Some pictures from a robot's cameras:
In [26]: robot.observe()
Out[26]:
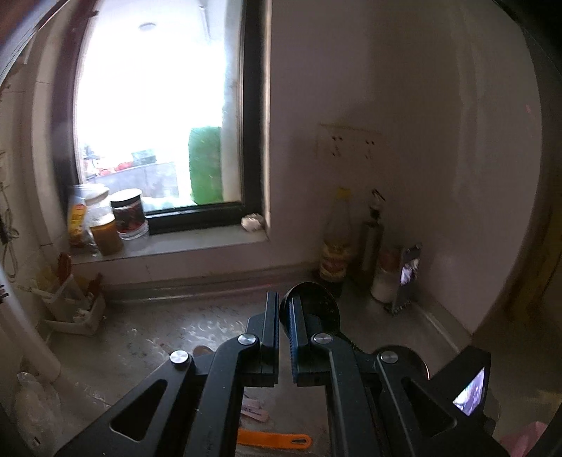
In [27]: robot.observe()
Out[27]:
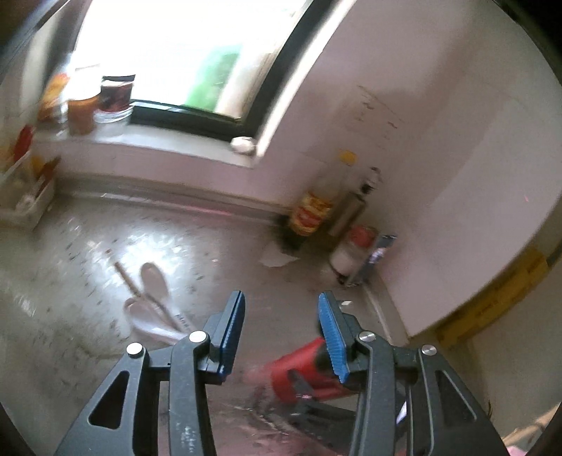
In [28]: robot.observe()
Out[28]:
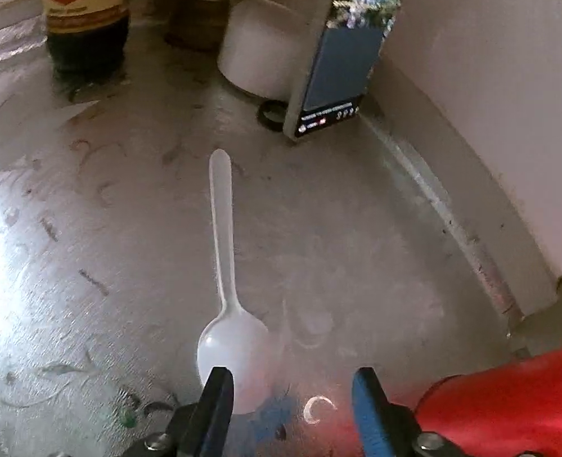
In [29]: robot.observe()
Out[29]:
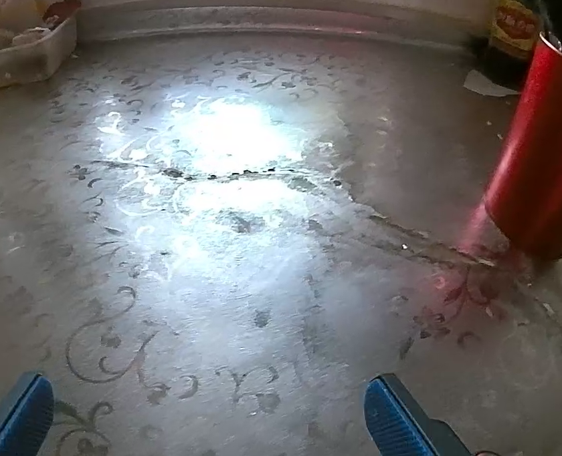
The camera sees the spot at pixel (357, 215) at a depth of 28.4 centimetres.
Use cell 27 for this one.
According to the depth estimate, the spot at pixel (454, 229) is 35.1 centimetres from the camera.
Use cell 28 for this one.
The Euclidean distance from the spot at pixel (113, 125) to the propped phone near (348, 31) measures 14.9 centimetres.
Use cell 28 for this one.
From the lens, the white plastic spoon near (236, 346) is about 14.9 centimetres away.
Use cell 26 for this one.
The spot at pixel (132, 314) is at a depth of 41.3 centimetres.
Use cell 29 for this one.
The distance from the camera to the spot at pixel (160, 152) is 32.0 centimetres.
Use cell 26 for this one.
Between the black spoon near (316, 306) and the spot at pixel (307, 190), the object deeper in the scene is the spot at pixel (307, 190).
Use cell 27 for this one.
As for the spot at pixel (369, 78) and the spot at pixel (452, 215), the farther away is the spot at pixel (452, 215).
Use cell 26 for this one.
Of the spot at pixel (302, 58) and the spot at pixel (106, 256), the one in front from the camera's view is the spot at pixel (302, 58).
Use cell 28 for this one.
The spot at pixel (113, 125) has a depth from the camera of 19.2 centimetres.
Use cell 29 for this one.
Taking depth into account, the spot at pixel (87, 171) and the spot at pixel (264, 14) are 34.2 centimetres apart.
